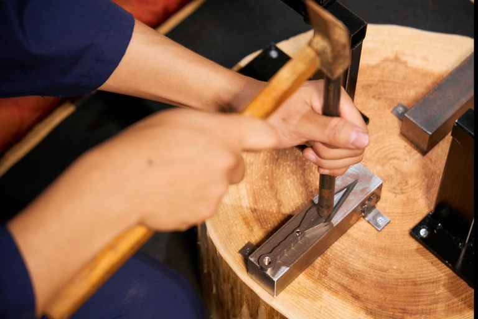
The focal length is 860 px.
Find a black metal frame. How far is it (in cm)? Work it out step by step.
Position in the image: (454, 205)
Opposite edges: (449, 266), (465, 112)
Span in pixels = sqrt((465 - 449)^2 + (266 - 112)^2) = 155 px
Physical span: about 19.2 cm
Distance = focal length * physical span / span in pixels = 860 * 19.2 / 155 = 106.5 cm
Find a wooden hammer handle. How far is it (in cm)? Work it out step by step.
Position in the image: (284, 83)
Opposite edges: (251, 116), (316, 53)
Span in pixels = sqrt((316 - 251)^2 + (116 - 53)^2) = 91 px
Physical span: about 8.7 cm
Distance = focal length * physical span / span in pixels = 860 * 8.7 / 91 = 82.2 cm
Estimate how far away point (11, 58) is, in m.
1.01
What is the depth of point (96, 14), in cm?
103.0
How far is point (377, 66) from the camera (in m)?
1.26
